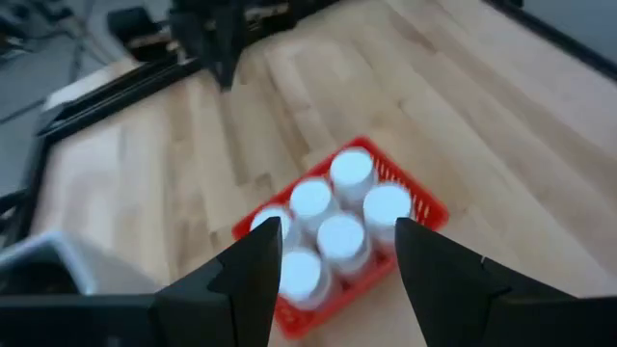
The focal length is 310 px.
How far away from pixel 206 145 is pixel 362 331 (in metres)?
0.330

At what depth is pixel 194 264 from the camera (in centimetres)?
36.0

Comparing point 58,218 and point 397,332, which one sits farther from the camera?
point 58,218

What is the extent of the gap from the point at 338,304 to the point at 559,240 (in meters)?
0.201

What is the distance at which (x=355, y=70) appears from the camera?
45.7 cm

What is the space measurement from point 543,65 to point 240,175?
0.396 m

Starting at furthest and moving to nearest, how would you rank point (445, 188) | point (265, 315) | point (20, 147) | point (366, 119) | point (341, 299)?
point (20, 147)
point (366, 119)
point (445, 188)
point (341, 299)
point (265, 315)

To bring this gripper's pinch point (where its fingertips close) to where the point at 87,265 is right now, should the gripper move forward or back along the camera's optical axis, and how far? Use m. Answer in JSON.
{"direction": "forward", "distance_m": 0.109}

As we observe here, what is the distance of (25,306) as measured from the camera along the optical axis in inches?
1.36

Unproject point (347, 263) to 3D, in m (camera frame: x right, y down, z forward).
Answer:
(0.027, 0.064, 0.232)

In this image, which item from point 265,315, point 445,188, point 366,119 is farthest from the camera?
point 366,119

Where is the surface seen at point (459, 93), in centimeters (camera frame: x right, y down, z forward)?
(18.2, -10.3, 38.3)

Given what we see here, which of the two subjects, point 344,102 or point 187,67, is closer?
point 344,102

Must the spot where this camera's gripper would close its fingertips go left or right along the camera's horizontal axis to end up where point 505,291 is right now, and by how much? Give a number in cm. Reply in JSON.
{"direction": "right", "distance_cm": 2.7}

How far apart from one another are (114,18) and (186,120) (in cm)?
21.0

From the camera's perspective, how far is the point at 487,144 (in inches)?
13.23

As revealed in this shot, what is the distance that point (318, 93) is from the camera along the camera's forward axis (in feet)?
1.486

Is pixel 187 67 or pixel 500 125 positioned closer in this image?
pixel 500 125

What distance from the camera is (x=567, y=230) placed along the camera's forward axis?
0.888 ft

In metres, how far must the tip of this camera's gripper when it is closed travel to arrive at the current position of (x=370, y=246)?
0.144

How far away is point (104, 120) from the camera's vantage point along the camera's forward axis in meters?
0.574

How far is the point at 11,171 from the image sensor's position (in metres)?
0.522

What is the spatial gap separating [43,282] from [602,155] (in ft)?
1.635

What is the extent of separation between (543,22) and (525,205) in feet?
0.936

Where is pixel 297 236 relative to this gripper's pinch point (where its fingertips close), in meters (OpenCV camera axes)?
(-0.022, 0.030, 0.148)

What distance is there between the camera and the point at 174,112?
1.728 feet

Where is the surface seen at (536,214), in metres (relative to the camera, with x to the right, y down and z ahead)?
(0.208, 0.035, 0.285)
